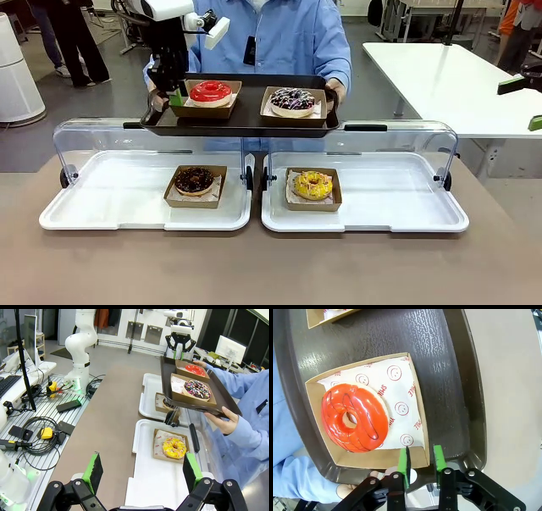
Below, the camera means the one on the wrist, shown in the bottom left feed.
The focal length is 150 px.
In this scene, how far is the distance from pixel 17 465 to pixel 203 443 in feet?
2.66

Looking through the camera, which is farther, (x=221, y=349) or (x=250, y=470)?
(x=221, y=349)

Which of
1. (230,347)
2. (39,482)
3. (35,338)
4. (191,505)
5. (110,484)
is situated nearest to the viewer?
(191,505)

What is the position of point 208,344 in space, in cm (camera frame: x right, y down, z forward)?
(208.5, -196.7, 365.9)

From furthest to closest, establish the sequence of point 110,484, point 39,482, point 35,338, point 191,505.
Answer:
point 35,338 > point 39,482 > point 110,484 > point 191,505

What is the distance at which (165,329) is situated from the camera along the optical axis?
364.0cm

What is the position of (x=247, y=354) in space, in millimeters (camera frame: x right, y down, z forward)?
(3392, -1774, 3437)

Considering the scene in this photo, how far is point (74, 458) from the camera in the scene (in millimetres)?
476

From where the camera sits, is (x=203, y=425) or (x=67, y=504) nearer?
(x=67, y=504)

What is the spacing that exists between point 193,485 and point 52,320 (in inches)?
232.21

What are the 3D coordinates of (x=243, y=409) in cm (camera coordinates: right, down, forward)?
(47.7, -1.7, 55.2)

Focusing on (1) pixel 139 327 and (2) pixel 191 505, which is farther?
(1) pixel 139 327

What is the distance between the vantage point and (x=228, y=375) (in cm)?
64.1

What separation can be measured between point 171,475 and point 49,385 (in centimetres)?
88.0

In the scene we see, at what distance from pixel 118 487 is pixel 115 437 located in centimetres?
20.2

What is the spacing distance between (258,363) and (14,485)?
18.504 feet

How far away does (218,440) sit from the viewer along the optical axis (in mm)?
639

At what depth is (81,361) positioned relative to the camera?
894 millimetres

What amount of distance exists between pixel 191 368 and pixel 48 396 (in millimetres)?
877

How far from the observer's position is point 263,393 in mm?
461

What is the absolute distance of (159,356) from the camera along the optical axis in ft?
13.63

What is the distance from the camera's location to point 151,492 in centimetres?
42.6

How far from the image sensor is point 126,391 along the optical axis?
0.85 m
